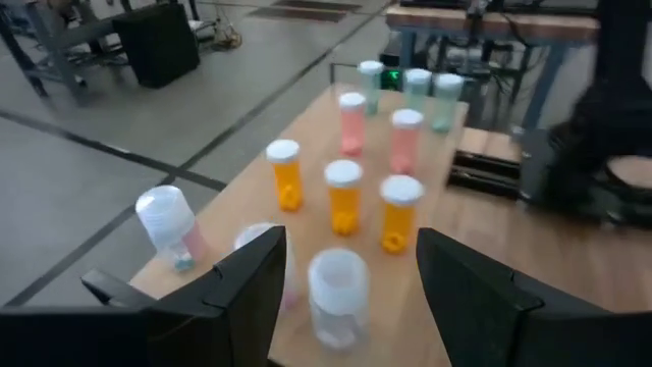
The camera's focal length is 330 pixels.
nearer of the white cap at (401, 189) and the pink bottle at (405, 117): The white cap.
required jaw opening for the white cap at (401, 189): 2.8 cm.
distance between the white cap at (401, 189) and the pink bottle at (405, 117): 10.2 cm.
